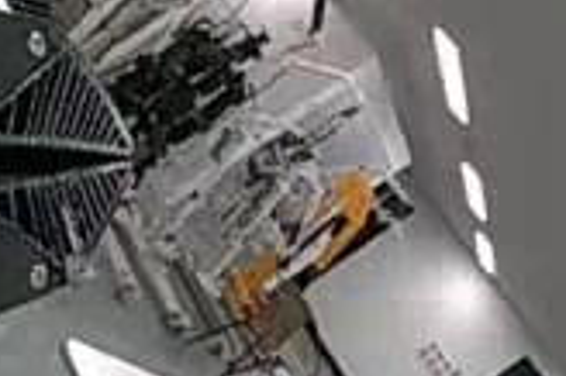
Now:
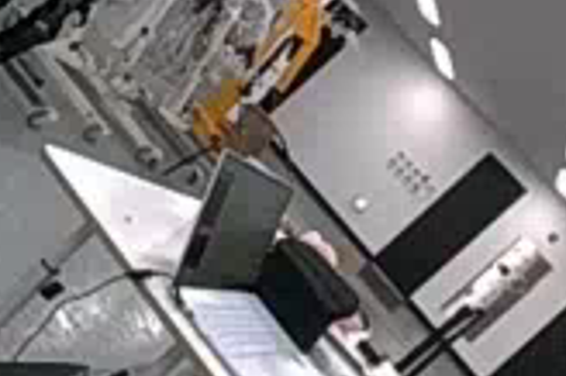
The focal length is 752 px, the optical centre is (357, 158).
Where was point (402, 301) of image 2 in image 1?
out of view
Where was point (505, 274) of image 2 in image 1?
out of view
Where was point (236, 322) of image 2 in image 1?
out of view
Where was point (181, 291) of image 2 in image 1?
out of view
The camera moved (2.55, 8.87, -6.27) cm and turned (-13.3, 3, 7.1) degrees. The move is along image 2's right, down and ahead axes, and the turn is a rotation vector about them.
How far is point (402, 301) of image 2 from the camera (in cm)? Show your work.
In image 1: out of view, so can't triangulate
Estimated depth ≈ 799.5 cm
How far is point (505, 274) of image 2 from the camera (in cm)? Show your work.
In image 1: out of view, so can't triangulate
Estimated depth ≈ 815.6 cm
